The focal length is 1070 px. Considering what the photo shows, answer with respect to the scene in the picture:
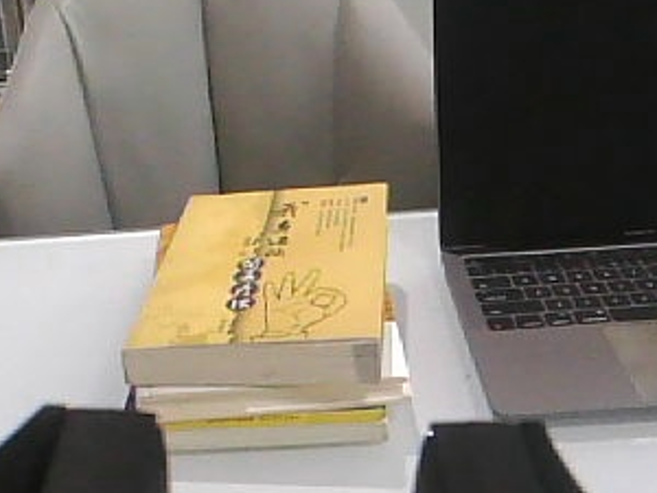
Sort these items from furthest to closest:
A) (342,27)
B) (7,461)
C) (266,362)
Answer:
(342,27)
(266,362)
(7,461)

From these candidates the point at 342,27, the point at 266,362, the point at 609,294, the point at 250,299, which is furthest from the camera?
the point at 342,27

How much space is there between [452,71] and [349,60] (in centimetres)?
35.2

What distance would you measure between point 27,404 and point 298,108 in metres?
0.54

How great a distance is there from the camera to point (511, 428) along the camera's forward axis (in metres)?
0.11

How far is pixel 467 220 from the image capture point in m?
0.79

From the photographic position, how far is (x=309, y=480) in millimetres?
585

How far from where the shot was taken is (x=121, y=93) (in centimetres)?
109.2

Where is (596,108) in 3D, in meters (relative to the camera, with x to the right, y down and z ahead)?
(0.191, -0.098, 0.772)

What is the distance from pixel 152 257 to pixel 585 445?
1.242 ft

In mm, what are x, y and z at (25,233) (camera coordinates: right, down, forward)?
(-287, -12, 1008)

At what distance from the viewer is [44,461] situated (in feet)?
0.34

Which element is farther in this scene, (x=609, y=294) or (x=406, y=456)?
(x=609, y=294)

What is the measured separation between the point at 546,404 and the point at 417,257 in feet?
0.70

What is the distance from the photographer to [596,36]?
29.80 inches

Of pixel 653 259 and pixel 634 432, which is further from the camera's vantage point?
pixel 653 259

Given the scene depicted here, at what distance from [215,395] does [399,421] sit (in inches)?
4.32

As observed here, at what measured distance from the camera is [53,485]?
99mm

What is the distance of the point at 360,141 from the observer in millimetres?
1099

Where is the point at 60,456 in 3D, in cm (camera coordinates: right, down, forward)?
(-2.6, 2.0, 10.4)

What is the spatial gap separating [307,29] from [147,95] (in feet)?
0.58

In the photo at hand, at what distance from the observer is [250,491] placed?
0.58m

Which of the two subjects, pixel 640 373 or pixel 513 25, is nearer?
pixel 640 373
